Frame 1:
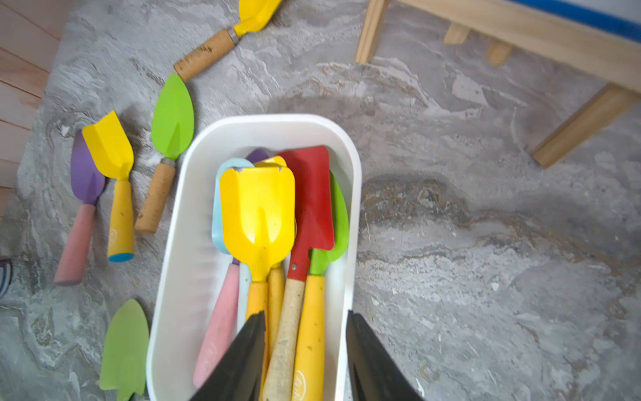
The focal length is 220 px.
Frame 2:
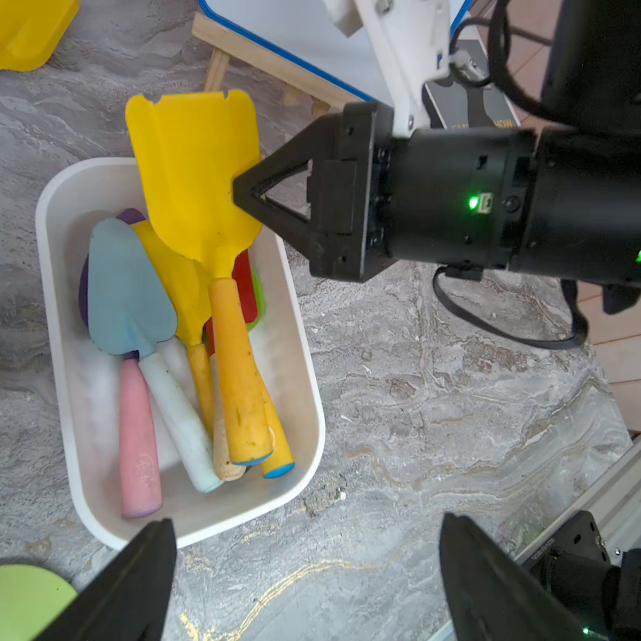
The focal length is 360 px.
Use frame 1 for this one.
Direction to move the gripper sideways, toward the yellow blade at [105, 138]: left.
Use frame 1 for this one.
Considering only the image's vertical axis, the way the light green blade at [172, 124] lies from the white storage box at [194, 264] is up.
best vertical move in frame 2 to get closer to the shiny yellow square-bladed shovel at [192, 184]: up
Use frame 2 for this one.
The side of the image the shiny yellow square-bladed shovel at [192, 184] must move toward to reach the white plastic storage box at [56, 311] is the left.
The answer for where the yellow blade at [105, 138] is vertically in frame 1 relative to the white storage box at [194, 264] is up.
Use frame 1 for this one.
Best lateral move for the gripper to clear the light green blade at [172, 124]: right.
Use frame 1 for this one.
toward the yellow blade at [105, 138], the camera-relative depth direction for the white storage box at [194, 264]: farther
